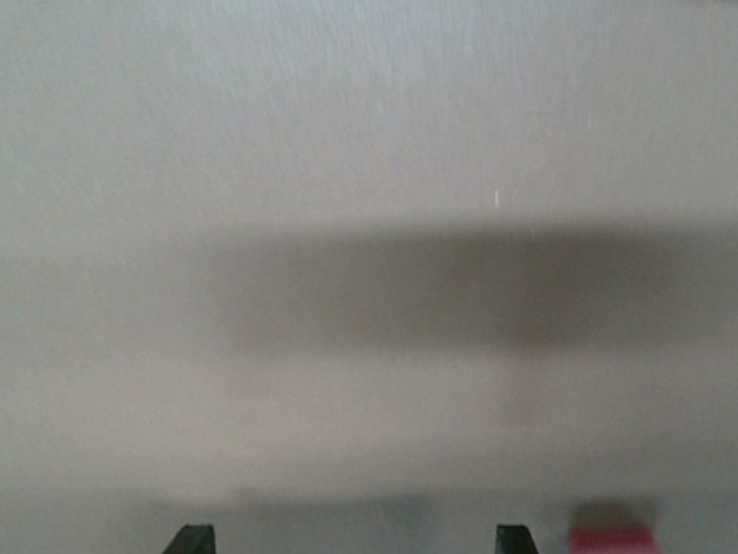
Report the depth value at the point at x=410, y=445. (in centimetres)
Around 17.1 cm.
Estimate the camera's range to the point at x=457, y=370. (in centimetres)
About 16.6 cm from the camera.
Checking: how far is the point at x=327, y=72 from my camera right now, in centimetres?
The depth is 15.4 cm.
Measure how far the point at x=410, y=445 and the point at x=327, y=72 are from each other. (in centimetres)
Best guess: 9.3 cm.
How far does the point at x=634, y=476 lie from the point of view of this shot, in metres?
0.167 m or so.
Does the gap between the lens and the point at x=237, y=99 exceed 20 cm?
no
